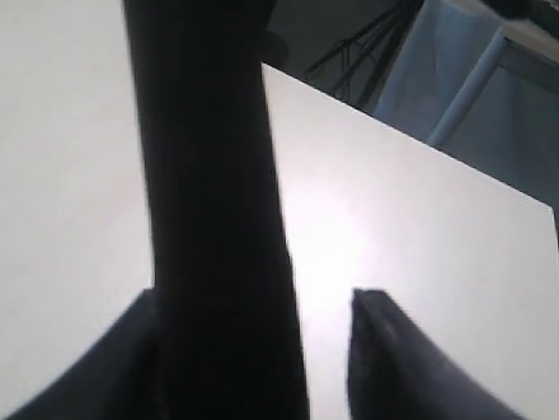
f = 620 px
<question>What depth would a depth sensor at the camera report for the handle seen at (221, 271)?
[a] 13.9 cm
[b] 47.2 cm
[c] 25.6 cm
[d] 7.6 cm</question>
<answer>[d]</answer>
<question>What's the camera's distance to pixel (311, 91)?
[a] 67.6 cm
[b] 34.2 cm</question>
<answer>[a]</answer>
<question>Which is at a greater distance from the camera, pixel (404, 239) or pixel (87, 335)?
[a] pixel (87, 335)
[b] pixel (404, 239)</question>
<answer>[b]</answer>
